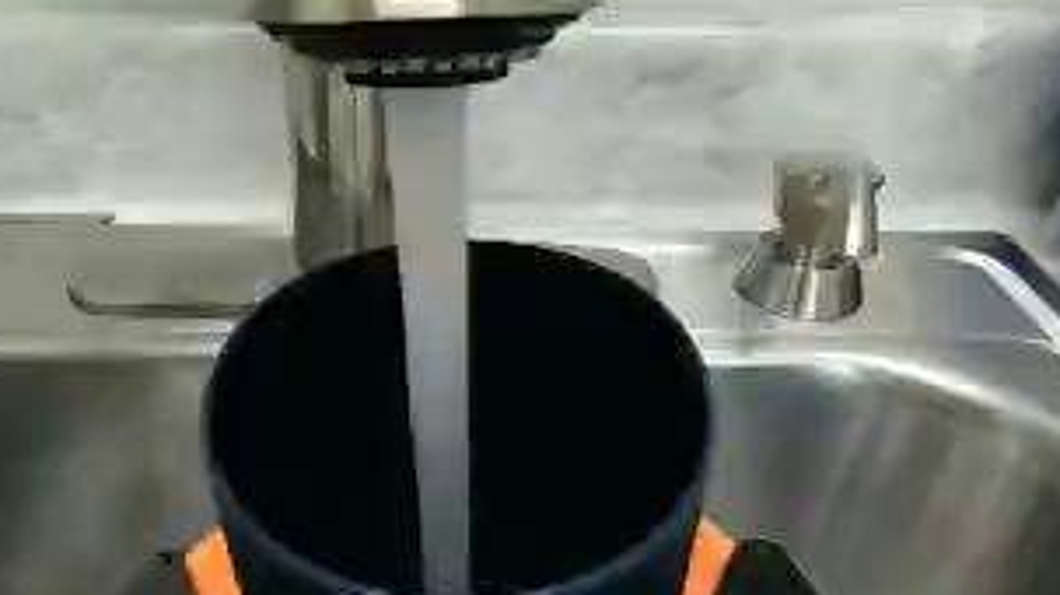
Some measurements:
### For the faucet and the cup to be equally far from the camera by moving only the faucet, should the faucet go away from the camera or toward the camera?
toward the camera

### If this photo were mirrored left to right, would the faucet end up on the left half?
yes

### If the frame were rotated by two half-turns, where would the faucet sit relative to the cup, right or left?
right

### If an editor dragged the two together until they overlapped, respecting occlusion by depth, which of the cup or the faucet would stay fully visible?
the cup

